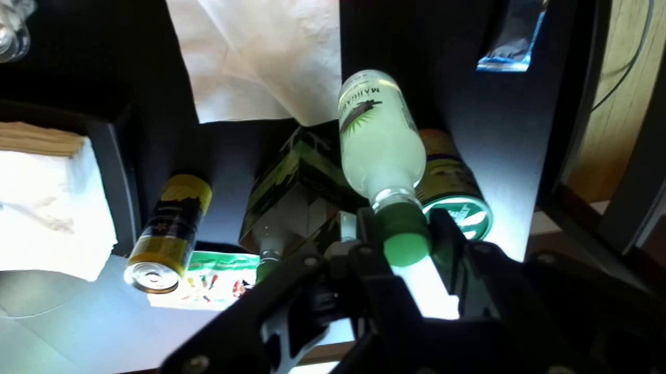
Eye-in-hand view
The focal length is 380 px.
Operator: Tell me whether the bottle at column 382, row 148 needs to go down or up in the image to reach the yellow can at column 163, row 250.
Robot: down
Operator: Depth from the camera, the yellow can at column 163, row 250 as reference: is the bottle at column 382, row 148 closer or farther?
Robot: closer
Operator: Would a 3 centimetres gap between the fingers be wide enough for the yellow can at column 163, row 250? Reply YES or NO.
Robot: NO.
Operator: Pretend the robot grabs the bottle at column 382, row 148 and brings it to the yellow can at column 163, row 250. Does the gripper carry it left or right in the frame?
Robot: left
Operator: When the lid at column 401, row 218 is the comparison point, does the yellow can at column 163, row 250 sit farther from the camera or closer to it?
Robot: farther
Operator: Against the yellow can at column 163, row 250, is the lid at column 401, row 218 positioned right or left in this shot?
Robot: right
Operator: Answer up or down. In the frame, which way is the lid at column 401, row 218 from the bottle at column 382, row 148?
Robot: down
